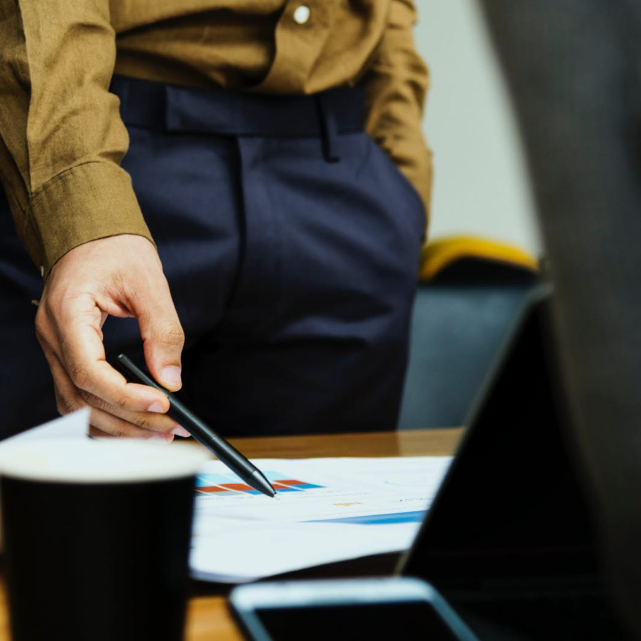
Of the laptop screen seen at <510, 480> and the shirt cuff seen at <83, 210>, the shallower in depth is the laptop screen.
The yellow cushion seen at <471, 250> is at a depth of 2.407 meters.
